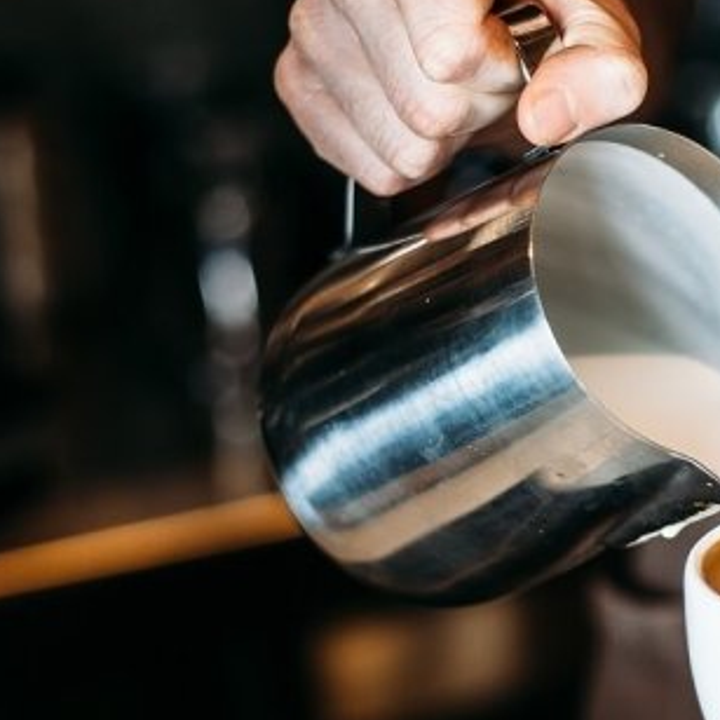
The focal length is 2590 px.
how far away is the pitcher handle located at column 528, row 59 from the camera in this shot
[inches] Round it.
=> 27 inches
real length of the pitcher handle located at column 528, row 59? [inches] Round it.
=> 3 inches
